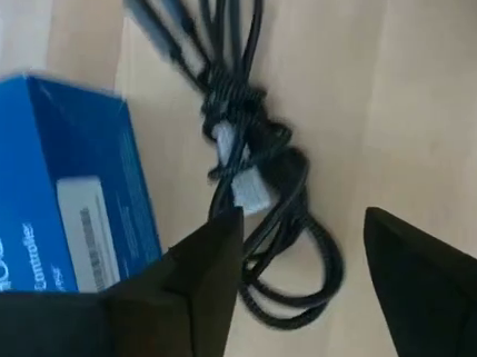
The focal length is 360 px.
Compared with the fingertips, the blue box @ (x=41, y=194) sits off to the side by 9.6cm left.
